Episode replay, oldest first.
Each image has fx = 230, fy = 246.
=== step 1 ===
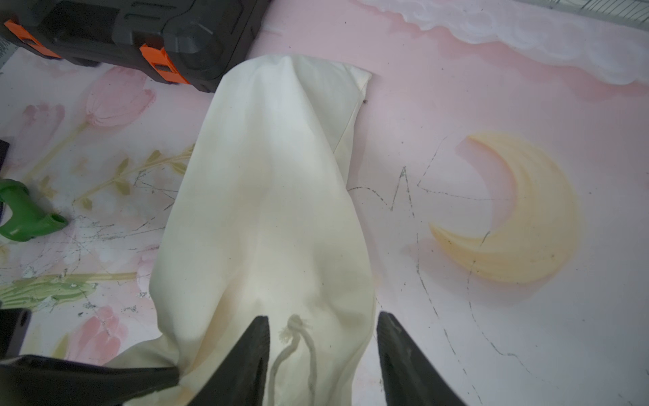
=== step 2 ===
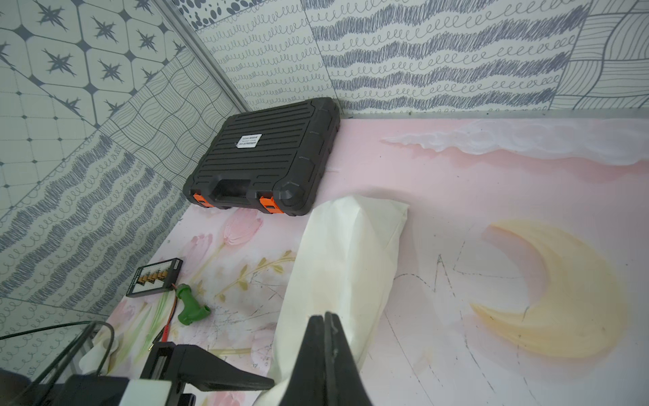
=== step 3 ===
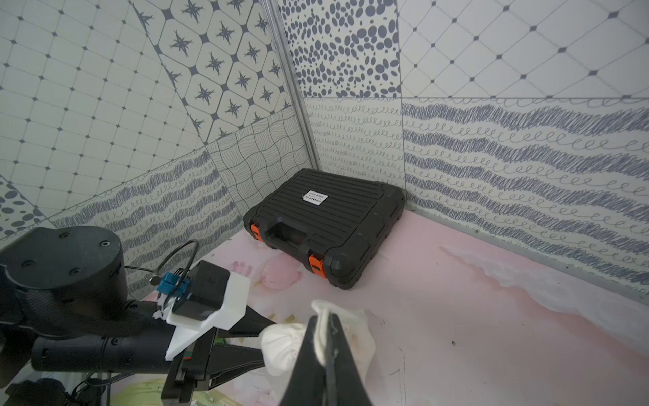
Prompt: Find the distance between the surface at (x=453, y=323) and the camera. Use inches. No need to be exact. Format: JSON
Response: {"answer_in": 15}

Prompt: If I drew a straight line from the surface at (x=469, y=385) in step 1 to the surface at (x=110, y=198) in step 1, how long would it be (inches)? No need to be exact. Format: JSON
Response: {"answer_in": 17}

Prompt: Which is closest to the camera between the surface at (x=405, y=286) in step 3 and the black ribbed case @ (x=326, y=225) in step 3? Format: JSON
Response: {"answer": "surface at (x=405, y=286) in step 3"}

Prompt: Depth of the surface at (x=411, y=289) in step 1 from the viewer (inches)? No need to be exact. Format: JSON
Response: {"answer_in": 9}

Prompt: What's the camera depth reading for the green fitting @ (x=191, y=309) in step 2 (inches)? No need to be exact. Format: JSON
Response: {"answer_in": 17}

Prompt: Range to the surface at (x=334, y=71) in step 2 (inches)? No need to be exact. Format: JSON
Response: {"answer_in": 21}

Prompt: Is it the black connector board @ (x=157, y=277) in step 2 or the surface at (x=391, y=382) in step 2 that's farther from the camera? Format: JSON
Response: {"answer": "black connector board @ (x=157, y=277) in step 2"}

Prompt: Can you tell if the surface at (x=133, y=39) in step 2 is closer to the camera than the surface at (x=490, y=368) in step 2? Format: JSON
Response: {"answer": false}

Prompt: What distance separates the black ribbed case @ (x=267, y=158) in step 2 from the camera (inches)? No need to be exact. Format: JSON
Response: {"answer_in": 20}

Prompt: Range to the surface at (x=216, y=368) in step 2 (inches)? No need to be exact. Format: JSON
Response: {"answer_in": 8}

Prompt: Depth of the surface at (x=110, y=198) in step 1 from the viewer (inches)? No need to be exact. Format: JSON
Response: {"answer_in": 12}

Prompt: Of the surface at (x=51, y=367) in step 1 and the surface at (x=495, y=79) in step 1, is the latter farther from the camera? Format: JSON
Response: {"answer": true}

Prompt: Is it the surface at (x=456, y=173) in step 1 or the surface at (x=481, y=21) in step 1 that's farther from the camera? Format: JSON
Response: {"answer": "surface at (x=481, y=21) in step 1"}

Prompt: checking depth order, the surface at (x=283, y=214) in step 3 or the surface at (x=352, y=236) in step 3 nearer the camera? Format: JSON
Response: {"answer": "surface at (x=352, y=236) in step 3"}

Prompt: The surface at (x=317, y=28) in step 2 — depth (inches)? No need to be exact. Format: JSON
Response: {"answer_in": 18}

